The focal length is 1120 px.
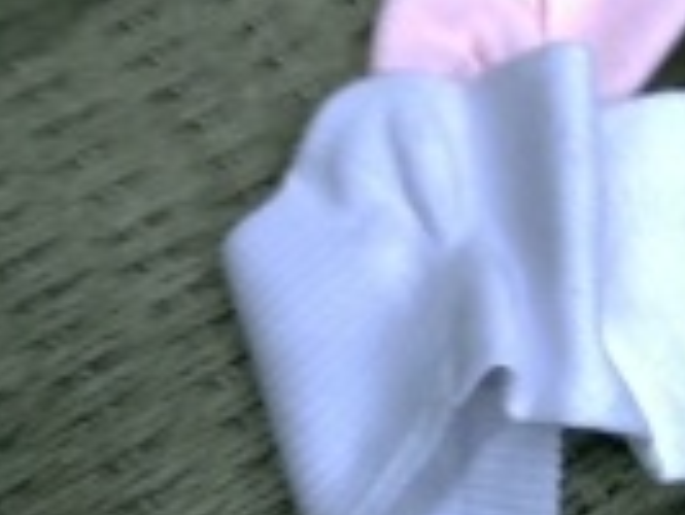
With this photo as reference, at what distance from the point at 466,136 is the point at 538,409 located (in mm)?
68

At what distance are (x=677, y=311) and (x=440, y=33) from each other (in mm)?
86

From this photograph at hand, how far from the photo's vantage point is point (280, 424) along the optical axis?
0.777 feet

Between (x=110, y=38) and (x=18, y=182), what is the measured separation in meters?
0.04

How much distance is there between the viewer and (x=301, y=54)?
0.28 meters

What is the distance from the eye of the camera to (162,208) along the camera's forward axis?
0.850 feet

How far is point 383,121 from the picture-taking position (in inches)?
9.77

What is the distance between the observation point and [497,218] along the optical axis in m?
0.24

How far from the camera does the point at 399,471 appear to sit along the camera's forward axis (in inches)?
8.76

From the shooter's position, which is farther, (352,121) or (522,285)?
(352,121)

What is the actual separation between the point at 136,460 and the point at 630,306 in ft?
0.36

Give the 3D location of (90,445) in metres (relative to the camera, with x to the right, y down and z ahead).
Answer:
(-0.056, 0.041, 0.243)

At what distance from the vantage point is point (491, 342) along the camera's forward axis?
0.21 meters

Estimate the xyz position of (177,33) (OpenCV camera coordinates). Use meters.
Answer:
(-0.041, -0.055, 0.270)

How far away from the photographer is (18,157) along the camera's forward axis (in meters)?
0.26

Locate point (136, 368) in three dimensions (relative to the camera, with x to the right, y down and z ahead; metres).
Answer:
(-0.047, 0.025, 0.249)

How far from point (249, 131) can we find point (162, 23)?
3.5 centimetres

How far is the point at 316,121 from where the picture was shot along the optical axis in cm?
25.4

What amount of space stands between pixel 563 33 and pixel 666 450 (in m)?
0.10
